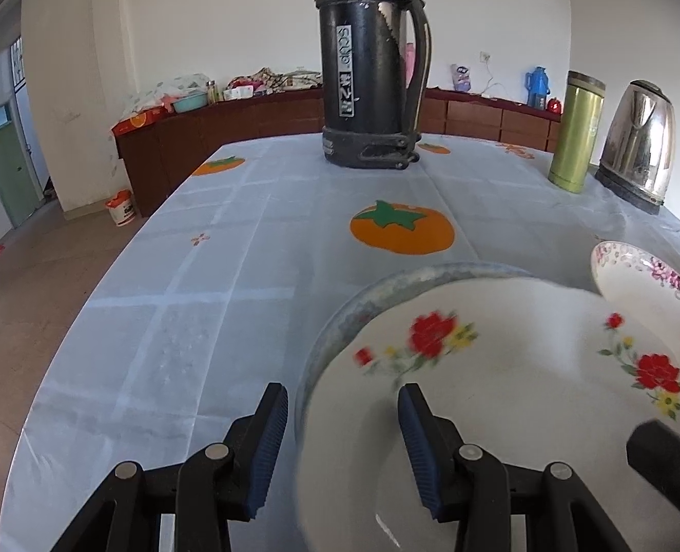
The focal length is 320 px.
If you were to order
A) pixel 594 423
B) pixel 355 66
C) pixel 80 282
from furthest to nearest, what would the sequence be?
pixel 80 282 → pixel 355 66 → pixel 594 423

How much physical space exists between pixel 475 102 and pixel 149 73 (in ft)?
8.280

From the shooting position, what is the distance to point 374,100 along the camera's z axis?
333mm

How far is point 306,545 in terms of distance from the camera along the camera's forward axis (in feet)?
0.290

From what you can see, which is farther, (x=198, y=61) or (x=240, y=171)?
(x=198, y=61)

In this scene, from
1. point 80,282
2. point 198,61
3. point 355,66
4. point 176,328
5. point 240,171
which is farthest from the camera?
point 198,61

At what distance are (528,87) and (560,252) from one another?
2590mm

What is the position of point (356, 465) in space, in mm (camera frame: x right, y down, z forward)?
(6, 65, 94)

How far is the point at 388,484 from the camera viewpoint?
9.6 cm

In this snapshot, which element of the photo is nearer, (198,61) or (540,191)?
(540,191)

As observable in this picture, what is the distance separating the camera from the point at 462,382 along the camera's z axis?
129 mm

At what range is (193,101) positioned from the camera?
1833mm

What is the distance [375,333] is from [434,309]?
0.031 metres

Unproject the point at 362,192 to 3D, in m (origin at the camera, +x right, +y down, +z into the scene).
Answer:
(0.024, -0.088, 0.325)

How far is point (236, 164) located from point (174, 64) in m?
2.423

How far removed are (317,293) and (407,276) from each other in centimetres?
6.5

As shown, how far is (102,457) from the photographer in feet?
0.365

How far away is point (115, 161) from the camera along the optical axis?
2.239 metres

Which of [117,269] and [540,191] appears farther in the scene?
[540,191]

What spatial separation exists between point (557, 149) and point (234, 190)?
45.6cm

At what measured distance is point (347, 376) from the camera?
116mm

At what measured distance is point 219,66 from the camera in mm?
1927

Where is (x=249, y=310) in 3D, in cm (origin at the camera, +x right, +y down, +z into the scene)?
(-5.7, 2.1, 19.4)
